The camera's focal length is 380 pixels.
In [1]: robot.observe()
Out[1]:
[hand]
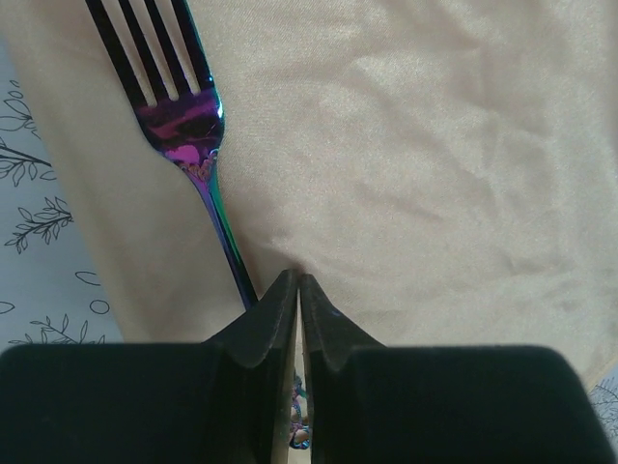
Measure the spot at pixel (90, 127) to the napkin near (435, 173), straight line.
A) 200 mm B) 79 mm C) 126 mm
C) 126 mm
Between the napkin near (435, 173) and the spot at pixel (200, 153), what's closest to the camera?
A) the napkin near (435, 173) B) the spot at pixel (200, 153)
B) the spot at pixel (200, 153)
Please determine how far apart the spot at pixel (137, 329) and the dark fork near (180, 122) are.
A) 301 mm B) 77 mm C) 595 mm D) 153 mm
B) 77 mm
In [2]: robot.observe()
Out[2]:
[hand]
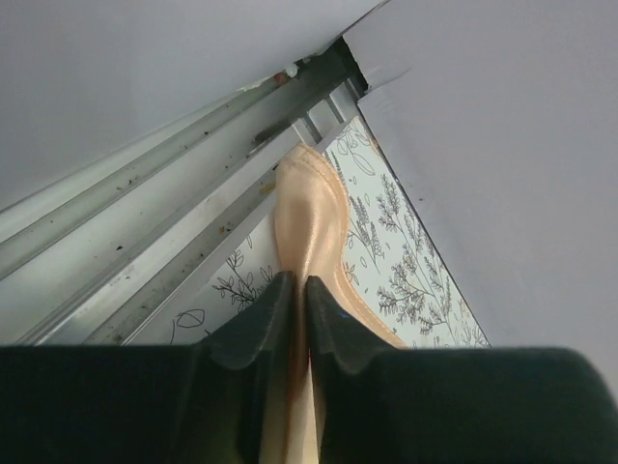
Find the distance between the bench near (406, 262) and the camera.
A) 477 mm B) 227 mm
B) 227 mm
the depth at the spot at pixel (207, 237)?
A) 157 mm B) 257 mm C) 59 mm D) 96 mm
A) 157 mm
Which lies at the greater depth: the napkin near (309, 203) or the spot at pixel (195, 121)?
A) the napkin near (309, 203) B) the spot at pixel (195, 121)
B) the spot at pixel (195, 121)
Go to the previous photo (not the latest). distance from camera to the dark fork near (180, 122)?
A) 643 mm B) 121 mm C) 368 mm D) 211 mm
B) 121 mm
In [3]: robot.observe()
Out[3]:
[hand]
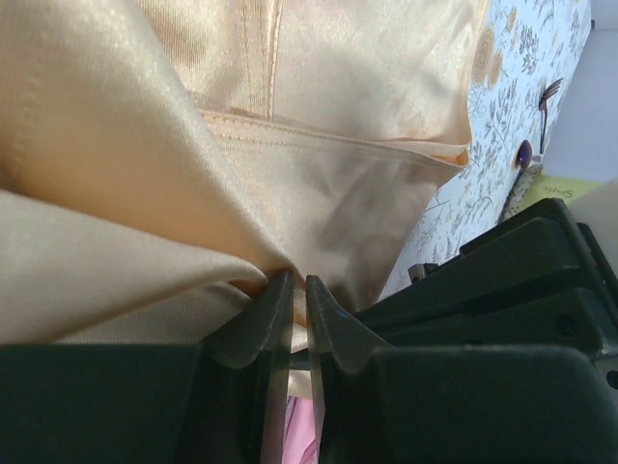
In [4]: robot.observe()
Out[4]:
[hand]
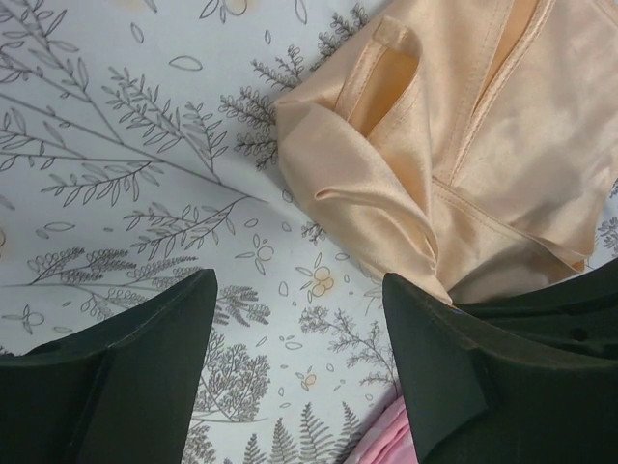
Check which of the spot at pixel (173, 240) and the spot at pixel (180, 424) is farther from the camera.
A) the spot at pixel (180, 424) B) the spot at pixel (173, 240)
B) the spot at pixel (173, 240)
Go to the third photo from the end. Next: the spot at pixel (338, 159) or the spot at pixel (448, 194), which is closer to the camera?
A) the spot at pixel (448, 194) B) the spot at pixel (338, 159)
B) the spot at pixel (338, 159)
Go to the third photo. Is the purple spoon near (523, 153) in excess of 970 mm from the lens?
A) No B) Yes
A) No
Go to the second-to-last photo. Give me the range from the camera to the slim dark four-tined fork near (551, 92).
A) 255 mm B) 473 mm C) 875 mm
B) 473 mm
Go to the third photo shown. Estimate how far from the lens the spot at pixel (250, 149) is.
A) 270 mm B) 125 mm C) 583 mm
B) 125 mm
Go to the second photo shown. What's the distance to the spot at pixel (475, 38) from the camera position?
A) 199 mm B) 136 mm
A) 199 mm
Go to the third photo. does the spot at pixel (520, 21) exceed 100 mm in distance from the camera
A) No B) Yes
B) Yes
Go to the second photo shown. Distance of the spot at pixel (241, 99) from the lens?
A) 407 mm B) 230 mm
B) 230 mm
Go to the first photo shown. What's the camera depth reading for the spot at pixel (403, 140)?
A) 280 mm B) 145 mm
B) 145 mm
